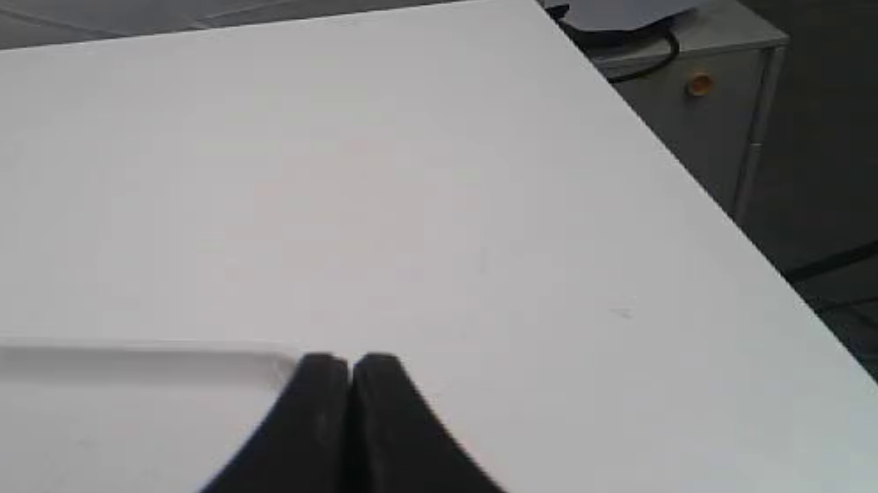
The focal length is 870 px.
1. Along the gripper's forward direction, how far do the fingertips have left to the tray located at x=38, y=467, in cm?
18.4
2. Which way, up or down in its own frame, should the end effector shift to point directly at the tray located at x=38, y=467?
down
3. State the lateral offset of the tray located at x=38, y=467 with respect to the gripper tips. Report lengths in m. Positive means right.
-0.114
